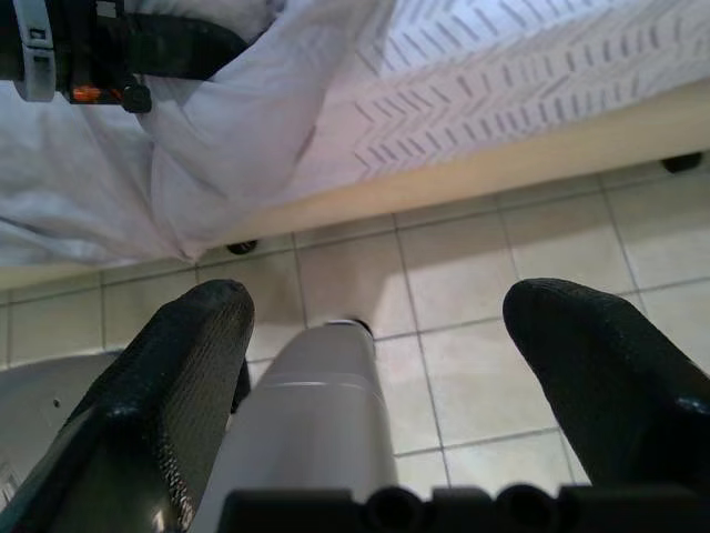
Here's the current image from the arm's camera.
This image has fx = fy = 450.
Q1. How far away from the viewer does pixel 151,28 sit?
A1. 29.9 centimeters.

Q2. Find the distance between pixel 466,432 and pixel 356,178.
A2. 43.7 centimeters.

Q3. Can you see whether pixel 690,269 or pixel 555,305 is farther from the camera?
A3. Pixel 690,269.

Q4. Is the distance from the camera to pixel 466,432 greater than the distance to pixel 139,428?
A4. Yes.

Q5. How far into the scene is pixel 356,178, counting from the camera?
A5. 53.6 centimeters.

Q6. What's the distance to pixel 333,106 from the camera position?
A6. 41.4 centimeters.

